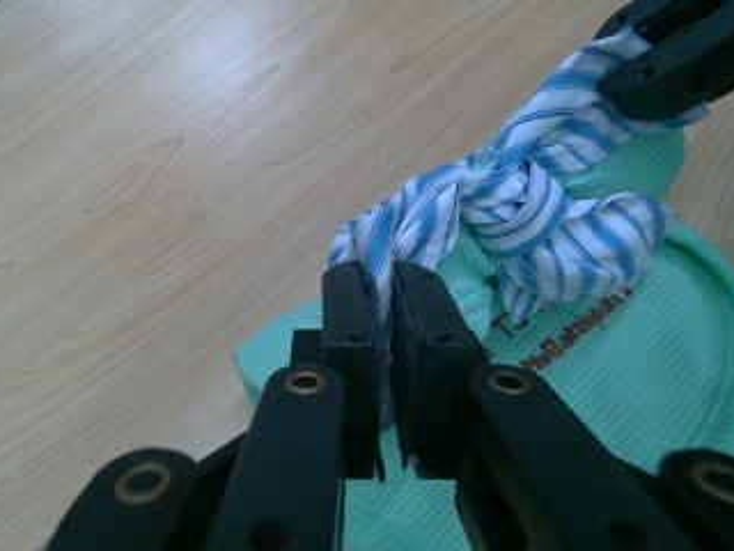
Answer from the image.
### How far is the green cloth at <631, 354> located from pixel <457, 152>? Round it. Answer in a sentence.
The distance from the green cloth at <631, 354> to pixel <457, 152> is 12 cm.

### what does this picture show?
Two black grippers holding a knotted blue and white striped cloth over a mint green fabric item on a light wood-look surface.

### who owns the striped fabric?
Can't tell from a photo.

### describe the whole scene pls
A black gripper in the foreground is pinching one end of a knotted blue and white striped cloth, and another black gripper at the top right is at the other end. Under the cloth is a mint green fabric item with some brown lettering on it. It all sits on a light wood-grain surface.

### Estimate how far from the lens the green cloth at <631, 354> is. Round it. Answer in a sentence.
The range from the camera to the green cloth at <631, 354> is 19 cm.

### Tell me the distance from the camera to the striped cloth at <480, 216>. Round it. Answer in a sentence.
The striped cloth at <480, 216> lies at roughly 11 cm from the camera.

